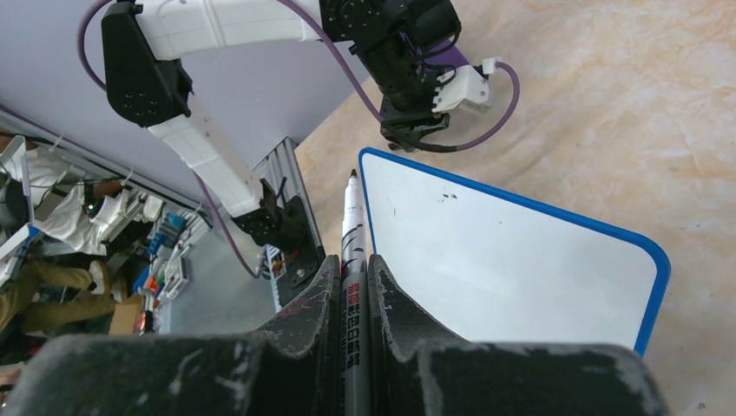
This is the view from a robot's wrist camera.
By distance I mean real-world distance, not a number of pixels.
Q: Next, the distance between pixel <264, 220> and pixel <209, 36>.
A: 0.300 meters
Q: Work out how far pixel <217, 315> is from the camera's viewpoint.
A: 0.781 meters
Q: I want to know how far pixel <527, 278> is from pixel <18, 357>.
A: 3.574 meters
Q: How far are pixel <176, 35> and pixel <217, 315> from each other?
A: 0.576 meters
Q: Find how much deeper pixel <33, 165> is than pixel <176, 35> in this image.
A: 0.429 meters
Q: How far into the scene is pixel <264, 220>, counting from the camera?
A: 0.615 meters
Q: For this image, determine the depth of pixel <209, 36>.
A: 0.390 meters
